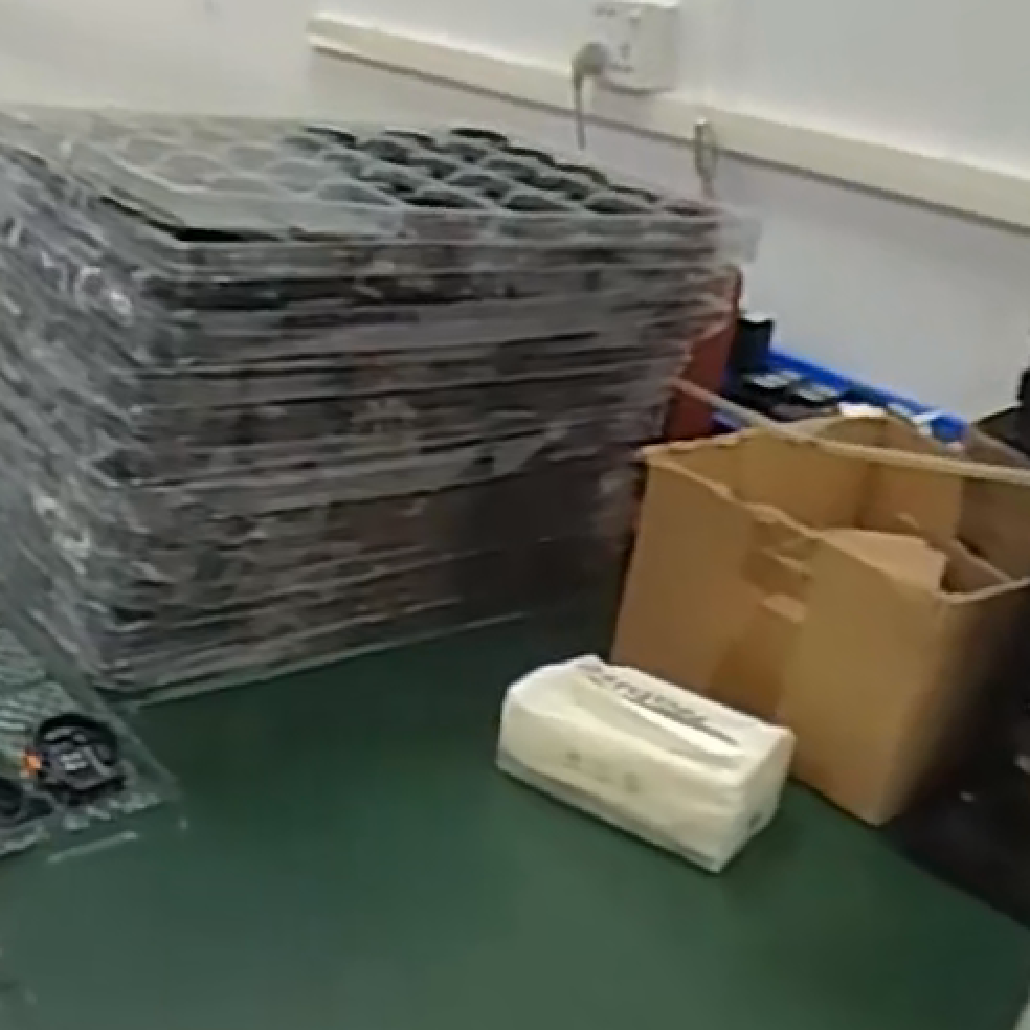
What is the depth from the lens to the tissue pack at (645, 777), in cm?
76.6
